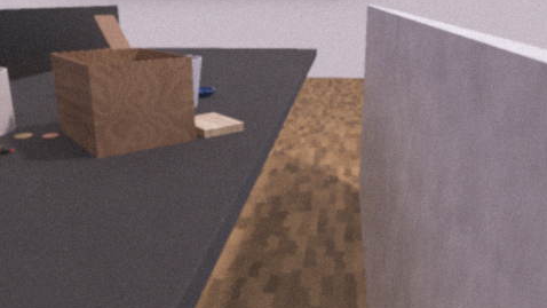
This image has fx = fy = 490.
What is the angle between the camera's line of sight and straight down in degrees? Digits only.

72

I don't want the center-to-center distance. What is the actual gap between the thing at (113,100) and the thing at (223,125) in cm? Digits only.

1.2

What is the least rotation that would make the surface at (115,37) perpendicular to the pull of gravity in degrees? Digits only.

49

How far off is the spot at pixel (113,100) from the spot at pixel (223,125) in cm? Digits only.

17.0

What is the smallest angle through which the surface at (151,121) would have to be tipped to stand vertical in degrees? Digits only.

0

